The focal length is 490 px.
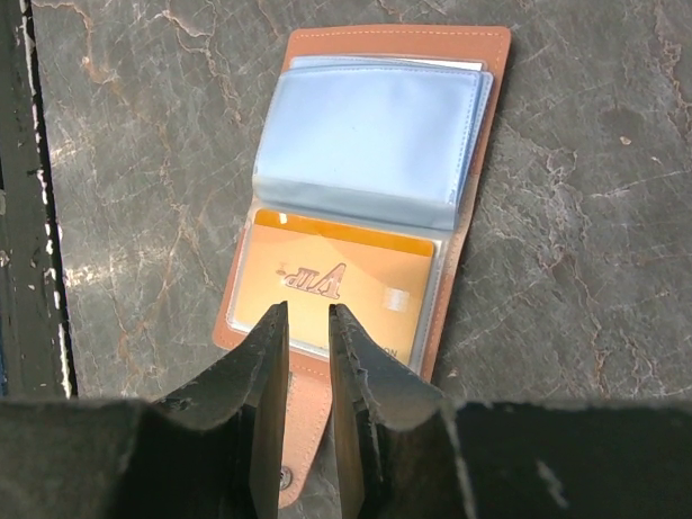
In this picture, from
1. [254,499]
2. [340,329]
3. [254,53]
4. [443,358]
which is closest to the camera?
[254,499]

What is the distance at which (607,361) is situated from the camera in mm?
183

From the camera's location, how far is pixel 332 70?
0.708ft

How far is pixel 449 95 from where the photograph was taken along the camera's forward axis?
19.4 cm

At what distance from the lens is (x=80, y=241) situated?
11.15 inches

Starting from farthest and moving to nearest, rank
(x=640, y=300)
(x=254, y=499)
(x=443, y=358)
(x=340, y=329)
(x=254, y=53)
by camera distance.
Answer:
(x=254, y=53), (x=443, y=358), (x=640, y=300), (x=340, y=329), (x=254, y=499)

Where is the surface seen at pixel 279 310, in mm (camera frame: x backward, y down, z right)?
(-138, 14, -19)

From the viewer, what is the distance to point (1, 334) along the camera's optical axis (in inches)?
11.90

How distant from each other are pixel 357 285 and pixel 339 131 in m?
0.067

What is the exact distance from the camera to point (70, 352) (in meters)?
0.281

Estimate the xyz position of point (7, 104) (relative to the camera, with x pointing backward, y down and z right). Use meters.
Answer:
(-0.316, -0.107, -0.232)

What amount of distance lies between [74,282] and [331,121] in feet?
0.616

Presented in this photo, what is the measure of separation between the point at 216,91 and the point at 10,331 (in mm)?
207

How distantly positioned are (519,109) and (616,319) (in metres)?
0.088

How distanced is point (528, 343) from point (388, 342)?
0.176 ft

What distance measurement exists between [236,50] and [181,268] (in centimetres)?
11.8

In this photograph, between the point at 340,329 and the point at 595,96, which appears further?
the point at 595,96

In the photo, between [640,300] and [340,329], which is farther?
[640,300]

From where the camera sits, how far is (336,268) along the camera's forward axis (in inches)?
8.22

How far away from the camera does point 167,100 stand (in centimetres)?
26.5

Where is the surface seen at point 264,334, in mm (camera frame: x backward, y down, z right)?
(-113, 18, -19)

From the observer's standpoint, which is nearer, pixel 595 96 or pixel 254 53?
pixel 595 96

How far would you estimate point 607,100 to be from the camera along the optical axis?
0.188 m
